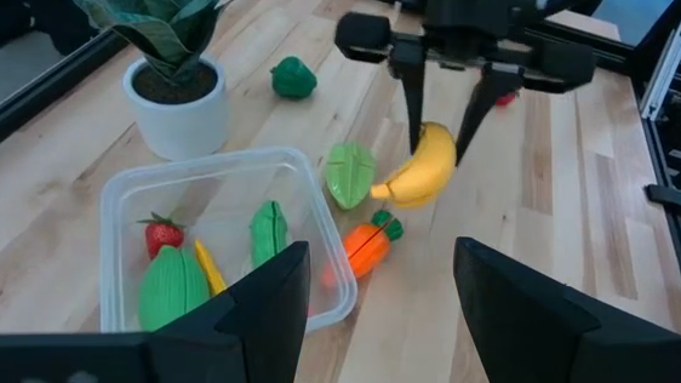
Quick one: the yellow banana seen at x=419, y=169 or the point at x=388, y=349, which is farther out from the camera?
The more distant is the point at x=388, y=349.

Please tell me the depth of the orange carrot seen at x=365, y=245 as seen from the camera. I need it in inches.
13.7 in.

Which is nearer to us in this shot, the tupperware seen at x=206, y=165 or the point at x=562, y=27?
The closer one is the tupperware seen at x=206, y=165.

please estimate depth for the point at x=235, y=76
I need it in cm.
About 51.7 cm from the camera.

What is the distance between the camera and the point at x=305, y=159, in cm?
Depth: 35.5 cm.

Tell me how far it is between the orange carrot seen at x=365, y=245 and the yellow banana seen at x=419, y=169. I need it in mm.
It's about 100 mm.

